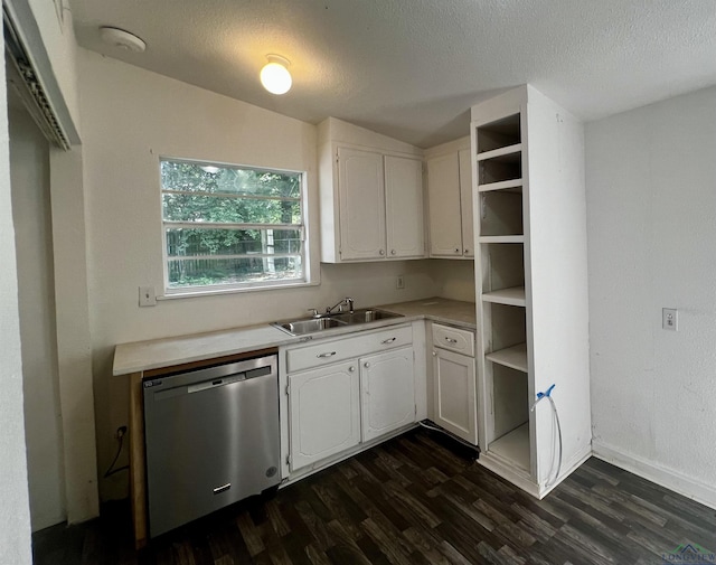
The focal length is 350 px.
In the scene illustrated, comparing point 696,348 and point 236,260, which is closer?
point 696,348

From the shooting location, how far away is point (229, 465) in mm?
1943

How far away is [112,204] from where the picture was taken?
212 centimetres

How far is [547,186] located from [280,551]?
2.44 m

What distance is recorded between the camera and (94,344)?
2074 millimetres

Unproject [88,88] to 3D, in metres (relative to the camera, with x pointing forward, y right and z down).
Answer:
(2.03, -1.55, -1.11)

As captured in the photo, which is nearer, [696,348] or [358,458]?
[696,348]

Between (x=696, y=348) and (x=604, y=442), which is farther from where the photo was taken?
(x=604, y=442)

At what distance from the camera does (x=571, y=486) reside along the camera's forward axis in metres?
2.13

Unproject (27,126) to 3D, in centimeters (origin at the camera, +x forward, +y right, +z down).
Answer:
(188, -176, -83)

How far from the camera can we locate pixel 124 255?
2162mm

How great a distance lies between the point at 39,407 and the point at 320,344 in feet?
5.15

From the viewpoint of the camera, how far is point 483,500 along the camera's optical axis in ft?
6.67

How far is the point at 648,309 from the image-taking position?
215 cm

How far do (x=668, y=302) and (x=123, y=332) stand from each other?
128 inches

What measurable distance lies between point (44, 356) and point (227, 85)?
6.38 feet

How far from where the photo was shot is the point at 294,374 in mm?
2193

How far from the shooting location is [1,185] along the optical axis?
0.49 metres

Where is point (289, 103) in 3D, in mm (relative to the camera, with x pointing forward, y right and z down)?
(2498, -487, -1267)

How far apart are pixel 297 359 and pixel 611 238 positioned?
216cm

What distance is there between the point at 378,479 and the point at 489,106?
244 centimetres
